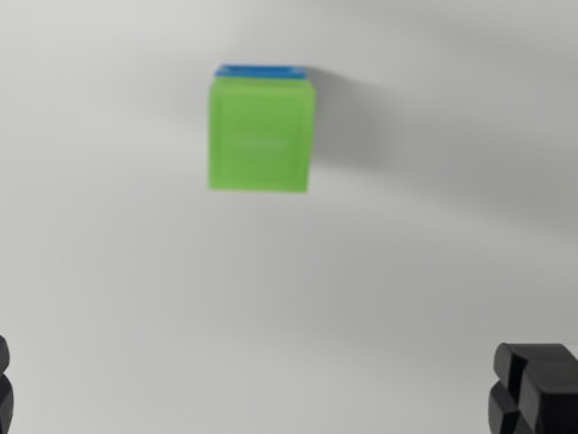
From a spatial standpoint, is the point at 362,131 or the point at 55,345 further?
the point at 55,345

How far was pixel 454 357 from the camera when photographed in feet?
1.581

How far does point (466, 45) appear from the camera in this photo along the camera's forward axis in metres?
0.406

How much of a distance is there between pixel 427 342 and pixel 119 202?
25.5cm

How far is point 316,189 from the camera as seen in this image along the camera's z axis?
43.4cm

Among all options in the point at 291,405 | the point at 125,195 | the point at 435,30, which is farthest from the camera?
the point at 291,405

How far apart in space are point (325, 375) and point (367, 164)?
0.563 ft

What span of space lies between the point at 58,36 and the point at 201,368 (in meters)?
0.265

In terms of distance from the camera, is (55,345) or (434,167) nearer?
(434,167)

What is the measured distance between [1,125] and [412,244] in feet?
0.991

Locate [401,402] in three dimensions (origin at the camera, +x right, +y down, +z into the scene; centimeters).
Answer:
(8.9, 14.6, 49.3)

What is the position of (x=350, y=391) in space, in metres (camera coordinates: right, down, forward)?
(0.048, 0.137, 0.488)

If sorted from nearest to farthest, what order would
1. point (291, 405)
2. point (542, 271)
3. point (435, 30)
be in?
point (435, 30), point (542, 271), point (291, 405)

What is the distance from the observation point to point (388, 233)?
44.7 centimetres

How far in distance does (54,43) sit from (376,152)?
0.753 ft

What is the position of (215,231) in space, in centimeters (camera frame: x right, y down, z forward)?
(-5.3, 1.1, 44.2)

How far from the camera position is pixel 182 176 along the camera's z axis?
428 mm

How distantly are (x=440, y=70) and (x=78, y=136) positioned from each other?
0.251 metres

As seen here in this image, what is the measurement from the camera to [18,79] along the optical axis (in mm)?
402

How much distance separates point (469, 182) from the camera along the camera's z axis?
1.434 feet

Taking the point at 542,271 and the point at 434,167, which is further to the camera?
the point at 542,271

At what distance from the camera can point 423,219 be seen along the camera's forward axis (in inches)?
17.51

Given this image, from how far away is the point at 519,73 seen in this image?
414 mm
